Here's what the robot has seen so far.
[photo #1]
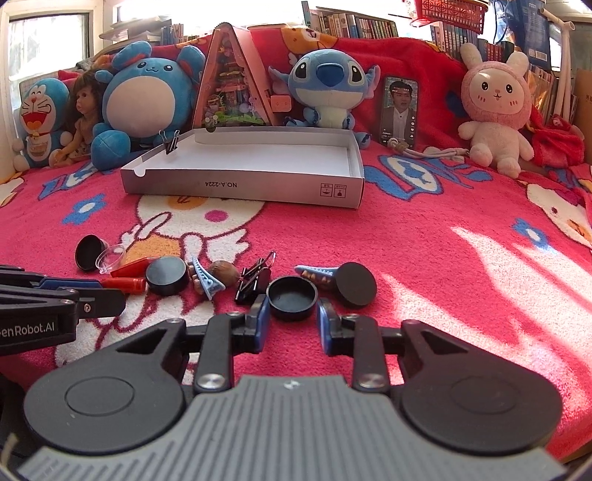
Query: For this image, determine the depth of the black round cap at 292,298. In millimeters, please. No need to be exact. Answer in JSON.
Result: {"result_mm": 182}
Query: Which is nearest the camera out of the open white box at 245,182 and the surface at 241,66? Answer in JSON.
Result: {"result": "open white box at 245,182"}
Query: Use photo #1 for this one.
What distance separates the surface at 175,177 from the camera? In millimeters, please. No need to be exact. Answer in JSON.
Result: {"result_mm": 294}
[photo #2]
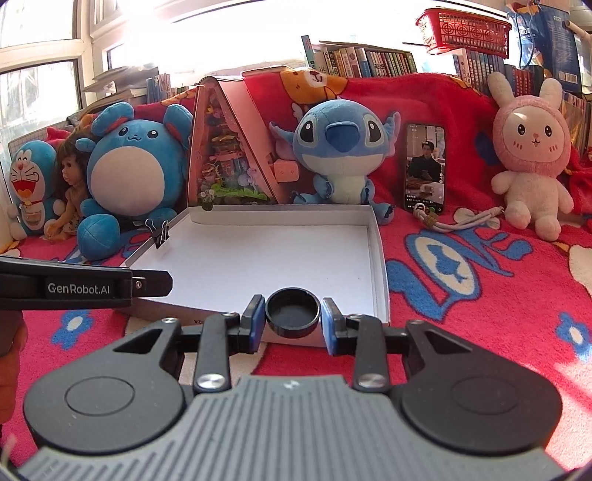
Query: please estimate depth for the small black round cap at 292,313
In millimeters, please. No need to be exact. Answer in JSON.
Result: {"result_mm": 148}
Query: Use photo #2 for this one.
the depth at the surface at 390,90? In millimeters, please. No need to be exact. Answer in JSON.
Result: {"result_mm": 442}
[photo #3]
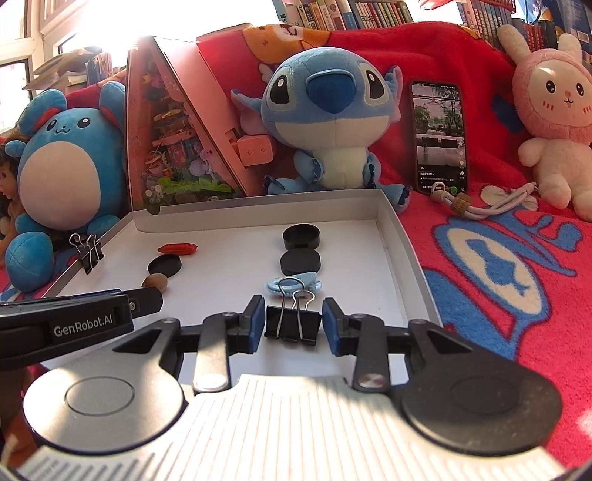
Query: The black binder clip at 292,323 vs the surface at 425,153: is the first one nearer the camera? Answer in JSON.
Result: {"result": true}
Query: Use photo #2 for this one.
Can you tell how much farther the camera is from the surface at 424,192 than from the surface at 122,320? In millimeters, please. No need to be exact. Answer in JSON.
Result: {"result_mm": 182}
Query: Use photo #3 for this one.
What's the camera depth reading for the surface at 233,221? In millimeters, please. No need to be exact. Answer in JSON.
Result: {"result_mm": 294}
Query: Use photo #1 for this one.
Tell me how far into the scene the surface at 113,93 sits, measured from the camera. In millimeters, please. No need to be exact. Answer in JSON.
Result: {"result_mm": 402}
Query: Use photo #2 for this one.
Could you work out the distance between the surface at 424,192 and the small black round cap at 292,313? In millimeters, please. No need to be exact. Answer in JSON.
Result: {"result_mm": 390}
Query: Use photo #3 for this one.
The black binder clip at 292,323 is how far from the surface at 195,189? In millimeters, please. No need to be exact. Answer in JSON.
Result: {"result_mm": 218}
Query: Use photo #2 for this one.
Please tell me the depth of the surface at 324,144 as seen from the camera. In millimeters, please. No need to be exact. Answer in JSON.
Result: {"result_mm": 374}
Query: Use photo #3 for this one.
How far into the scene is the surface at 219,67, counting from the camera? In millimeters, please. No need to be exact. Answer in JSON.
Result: {"result_mm": 326}
